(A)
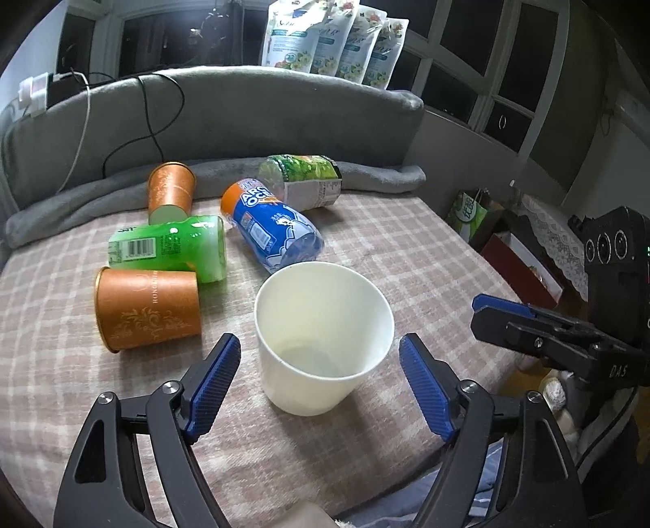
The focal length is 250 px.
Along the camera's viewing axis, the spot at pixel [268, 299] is 0.14 m out.
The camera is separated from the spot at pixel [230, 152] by 0.35 m.
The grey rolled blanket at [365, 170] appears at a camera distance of 0.42 m.
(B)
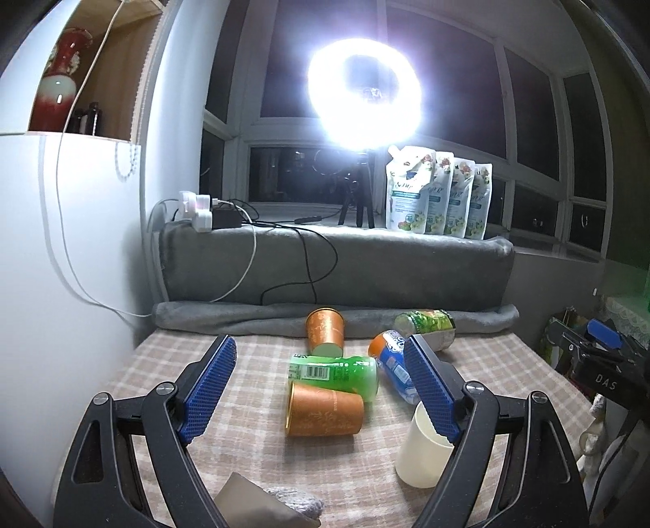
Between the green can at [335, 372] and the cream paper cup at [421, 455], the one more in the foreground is the cream paper cup.
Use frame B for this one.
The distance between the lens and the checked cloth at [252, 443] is 0.23 m.
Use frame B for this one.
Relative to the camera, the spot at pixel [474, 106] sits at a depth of 1.04 m.
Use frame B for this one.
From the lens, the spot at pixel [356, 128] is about 0.49 m away.
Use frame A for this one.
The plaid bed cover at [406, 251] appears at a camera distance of 0.35 m.
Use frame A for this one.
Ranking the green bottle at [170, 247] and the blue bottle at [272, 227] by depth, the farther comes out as the blue bottle.
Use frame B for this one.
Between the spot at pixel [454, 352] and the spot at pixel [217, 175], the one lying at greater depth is the spot at pixel [217, 175].
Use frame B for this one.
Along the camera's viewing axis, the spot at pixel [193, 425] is 0.06 m out.
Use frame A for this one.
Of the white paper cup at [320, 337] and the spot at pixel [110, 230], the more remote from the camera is the spot at pixel [110, 230].
